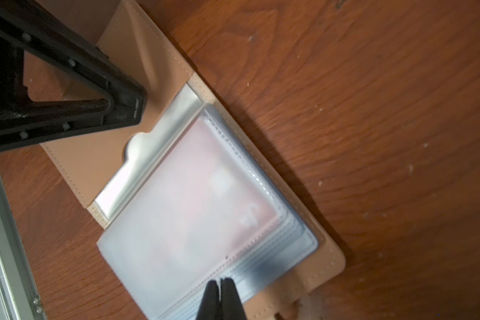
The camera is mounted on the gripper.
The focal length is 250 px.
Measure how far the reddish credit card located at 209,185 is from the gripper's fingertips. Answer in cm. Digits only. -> 4.2
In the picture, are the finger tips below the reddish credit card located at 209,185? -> yes
